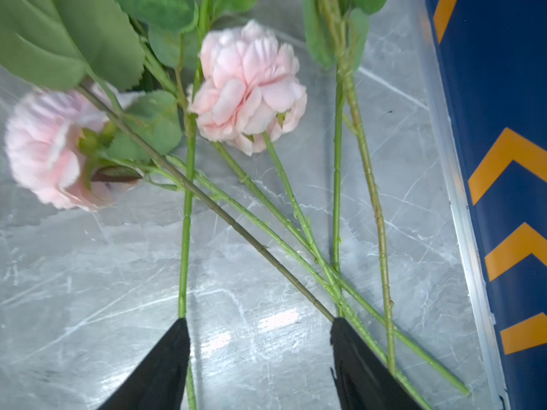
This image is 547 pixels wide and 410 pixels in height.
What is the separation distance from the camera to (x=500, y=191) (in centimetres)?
23.4

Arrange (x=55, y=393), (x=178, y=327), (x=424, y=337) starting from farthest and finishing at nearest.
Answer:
(x=424, y=337), (x=55, y=393), (x=178, y=327)

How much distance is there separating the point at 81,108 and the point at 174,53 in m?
0.066

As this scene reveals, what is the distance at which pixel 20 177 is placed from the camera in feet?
0.351

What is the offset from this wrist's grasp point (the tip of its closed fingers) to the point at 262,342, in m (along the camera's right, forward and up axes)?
(-0.003, 0.089, -0.054)

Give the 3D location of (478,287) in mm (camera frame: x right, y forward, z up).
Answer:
(228, 272, -85)

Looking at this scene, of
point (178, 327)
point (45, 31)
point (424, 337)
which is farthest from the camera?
point (424, 337)

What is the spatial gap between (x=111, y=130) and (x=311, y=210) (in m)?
0.142

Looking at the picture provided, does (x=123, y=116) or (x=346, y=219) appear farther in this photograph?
(x=346, y=219)

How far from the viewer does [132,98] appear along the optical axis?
5.15 inches

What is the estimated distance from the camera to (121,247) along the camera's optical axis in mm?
161

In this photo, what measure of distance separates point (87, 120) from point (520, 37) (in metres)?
0.310

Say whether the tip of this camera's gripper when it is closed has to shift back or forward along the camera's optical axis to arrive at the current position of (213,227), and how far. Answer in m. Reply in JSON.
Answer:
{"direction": "forward", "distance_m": 0.076}

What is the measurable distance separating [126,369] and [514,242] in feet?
1.168

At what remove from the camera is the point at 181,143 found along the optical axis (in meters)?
0.161

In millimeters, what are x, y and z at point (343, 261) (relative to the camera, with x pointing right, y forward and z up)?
(56, 193, -42)

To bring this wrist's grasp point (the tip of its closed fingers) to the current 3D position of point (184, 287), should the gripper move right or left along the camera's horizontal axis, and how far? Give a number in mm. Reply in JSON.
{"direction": "left", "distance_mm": 57}

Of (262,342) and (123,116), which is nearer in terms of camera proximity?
(123,116)

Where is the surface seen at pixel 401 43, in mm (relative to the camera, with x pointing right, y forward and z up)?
(104, 190, 124)

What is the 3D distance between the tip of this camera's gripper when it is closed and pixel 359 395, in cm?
4.0

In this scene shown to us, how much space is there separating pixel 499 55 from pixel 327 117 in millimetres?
162

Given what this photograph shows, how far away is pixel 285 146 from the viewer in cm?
17.8

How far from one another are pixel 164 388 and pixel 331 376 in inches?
6.57

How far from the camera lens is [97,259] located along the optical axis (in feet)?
0.521

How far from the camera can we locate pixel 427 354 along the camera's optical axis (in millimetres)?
210

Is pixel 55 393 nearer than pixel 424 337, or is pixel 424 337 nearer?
pixel 55 393

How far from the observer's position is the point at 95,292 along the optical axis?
16.0 centimetres
